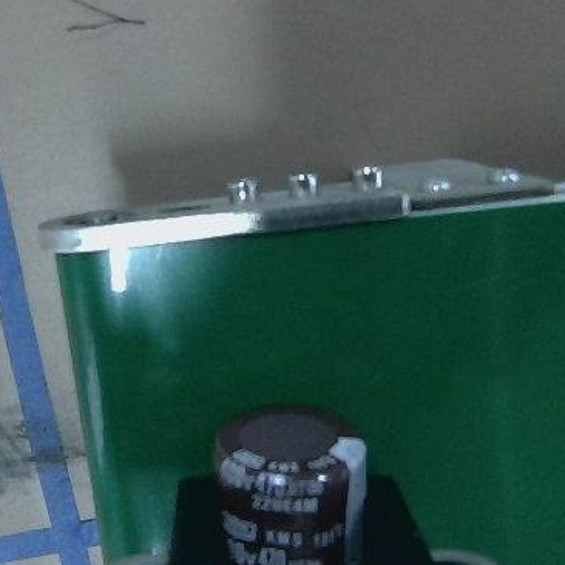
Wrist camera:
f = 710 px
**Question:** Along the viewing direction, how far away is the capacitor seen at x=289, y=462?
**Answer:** 13.7 centimeters

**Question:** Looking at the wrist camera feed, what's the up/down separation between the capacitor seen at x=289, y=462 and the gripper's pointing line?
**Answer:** up 2.2 centimeters

